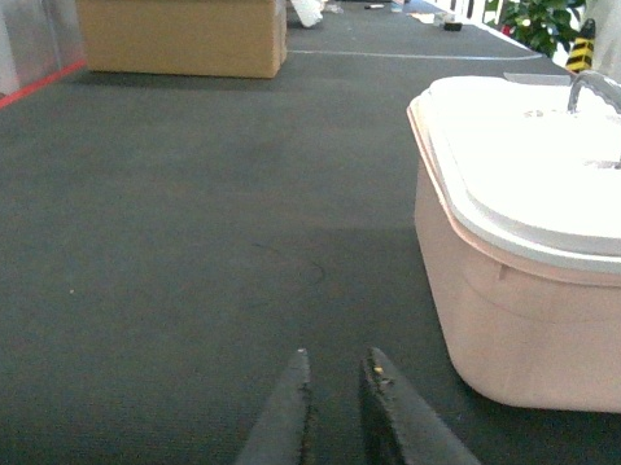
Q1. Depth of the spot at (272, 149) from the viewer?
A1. ~82.7 cm

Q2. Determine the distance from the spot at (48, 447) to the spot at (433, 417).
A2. ~36.1 cm

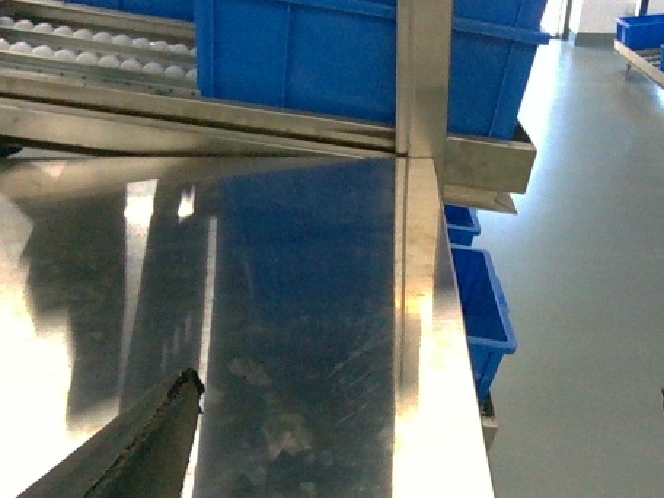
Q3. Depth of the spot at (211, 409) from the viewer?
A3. ~37.8 cm

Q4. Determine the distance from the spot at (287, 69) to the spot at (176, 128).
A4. ~17.0 cm

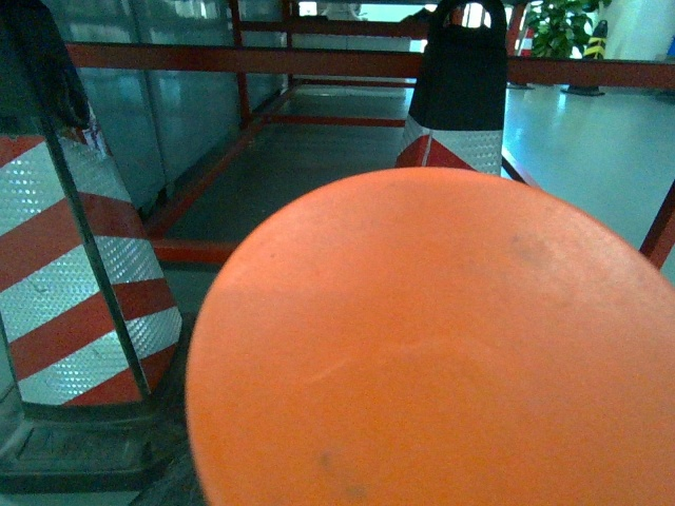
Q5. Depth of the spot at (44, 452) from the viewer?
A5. ~62.4 cm

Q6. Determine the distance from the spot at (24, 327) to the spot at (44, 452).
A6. ~19.9 cm

